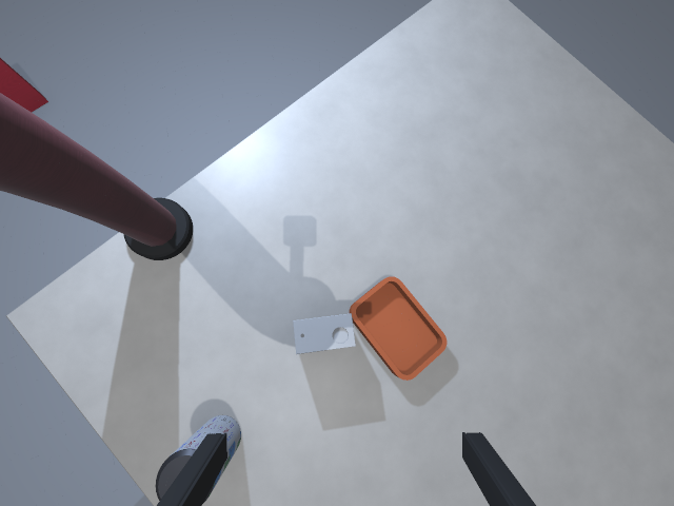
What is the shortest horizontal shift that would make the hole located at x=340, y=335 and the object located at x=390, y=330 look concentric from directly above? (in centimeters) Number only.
8.7
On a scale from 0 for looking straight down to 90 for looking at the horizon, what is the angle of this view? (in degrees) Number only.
14
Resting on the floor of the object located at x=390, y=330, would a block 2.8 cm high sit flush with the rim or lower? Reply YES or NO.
NO
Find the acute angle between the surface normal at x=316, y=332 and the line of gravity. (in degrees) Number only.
0
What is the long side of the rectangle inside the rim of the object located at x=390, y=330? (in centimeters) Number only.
11.5
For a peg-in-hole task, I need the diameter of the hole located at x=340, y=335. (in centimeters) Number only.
2.0
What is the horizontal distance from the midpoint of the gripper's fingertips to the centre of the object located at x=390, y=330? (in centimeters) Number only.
12.1
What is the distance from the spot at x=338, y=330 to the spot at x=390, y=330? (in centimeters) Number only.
9.9
